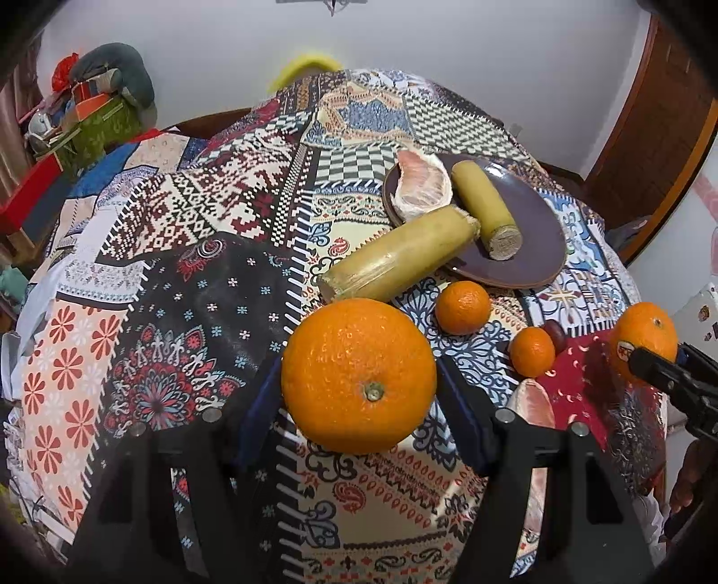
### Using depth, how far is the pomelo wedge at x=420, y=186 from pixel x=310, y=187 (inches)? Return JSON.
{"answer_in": 4}

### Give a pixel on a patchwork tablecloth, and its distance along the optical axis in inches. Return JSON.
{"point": [189, 287], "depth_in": 6}

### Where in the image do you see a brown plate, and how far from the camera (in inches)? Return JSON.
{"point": [534, 251], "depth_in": 9}

